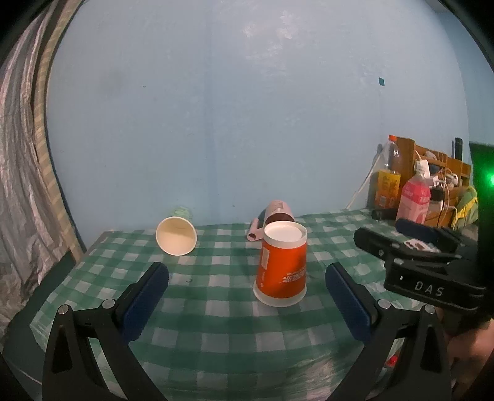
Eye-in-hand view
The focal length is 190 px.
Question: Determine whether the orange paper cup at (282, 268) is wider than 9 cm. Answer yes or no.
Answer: No

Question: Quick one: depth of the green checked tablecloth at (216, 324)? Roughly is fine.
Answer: 23 cm

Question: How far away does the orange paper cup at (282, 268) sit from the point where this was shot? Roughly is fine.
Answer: 24 cm

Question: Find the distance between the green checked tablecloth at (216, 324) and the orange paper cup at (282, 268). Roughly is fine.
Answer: 12 cm

